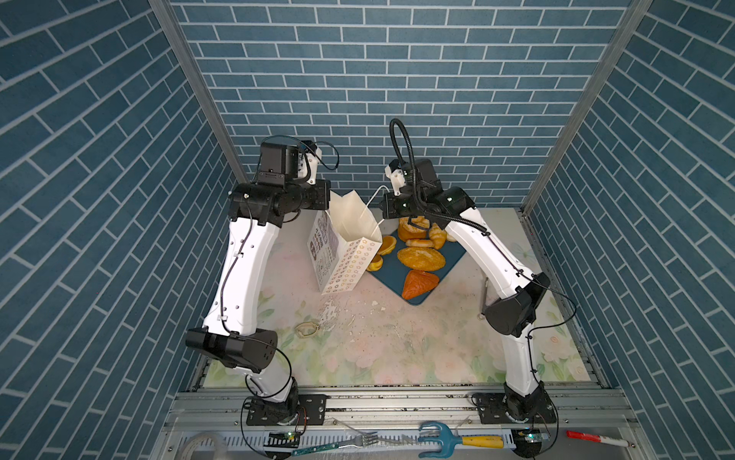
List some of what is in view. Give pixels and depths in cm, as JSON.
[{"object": "large oval seeded bread", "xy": [409, 257], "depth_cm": 101.8}, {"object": "dark blue tray mat", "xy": [408, 271], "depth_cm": 101.6}]
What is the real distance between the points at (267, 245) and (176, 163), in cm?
54.6
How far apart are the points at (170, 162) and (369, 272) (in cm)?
67.5
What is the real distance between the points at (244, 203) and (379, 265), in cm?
59.5
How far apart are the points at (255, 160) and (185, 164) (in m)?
0.29
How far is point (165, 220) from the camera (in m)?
0.74
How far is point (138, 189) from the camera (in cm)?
65.8
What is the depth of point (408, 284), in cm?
96.9
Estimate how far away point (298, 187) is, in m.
0.57
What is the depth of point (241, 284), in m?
0.43
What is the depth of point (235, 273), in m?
0.43
